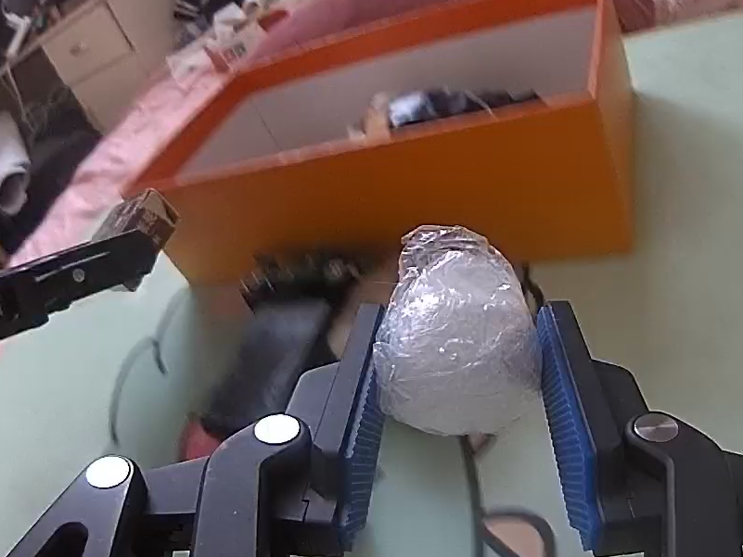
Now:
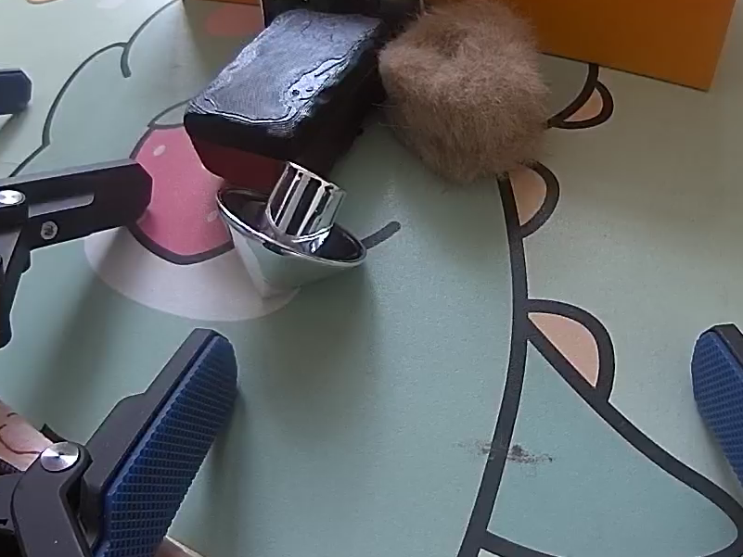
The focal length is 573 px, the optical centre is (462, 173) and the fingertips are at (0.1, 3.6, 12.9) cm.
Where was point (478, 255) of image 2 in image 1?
[442, 483]
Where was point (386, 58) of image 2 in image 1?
[333, 340]
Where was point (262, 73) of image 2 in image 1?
[246, 377]
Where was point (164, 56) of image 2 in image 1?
[187, 347]
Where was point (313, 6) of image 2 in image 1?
[277, 298]
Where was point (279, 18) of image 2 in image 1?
[255, 314]
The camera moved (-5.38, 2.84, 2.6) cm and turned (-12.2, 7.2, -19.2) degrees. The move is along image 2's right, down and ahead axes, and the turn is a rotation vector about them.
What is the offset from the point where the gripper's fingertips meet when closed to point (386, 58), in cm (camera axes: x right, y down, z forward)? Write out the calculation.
Same point in image 1: (333, 340)
Lens distortion: small
Corrected for the turn = (333, 340) rotated by (12.2, -7.2, 19.2) degrees = (232, 156)
Disparity in x = 232 - 386 = -154 px
Pixels from centre = 232 - 462 = -230 px
Depth = (focal length * move right - pixels from centre * move ahead) / disparity = (573 * (-5.38) - (-230) * 2.6) / (-154) = (-3082.74 - (-598)) / (-154) = -2484.74 / (-154) = 16.1 cm
Right of the camera = (x - centre x) * depth / focal length = (386 - 462) * 16.1 / 573 = -2.1 cm
Down from the camera = (y - centre y) * depth / focal length = (58 - 173) * 16.1 / 573 = -3.2 cm
Offset = (right, down, depth) - fingertips = (-2.1, -3.2, 16.1) - (0.1, 3.6, 12.9) = (-2.2, -6.8, 3.2) cm
Between the fingers? no
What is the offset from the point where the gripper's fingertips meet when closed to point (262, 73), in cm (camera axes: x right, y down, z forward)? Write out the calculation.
Same point in image 1: (246, 377)
Lens distortion: too large to triangulate
Depth: about 14.7 cm
Right of the camera: about -5.4 cm
Down from the camera: about -2.7 cm
Offset = (right, down, depth) - fingertips = (-5.4, -2.7, 14.7) - (0.1, 3.6, 12.9) = (-5.5, -6.3, 1.8) cm
Between the fingers? no
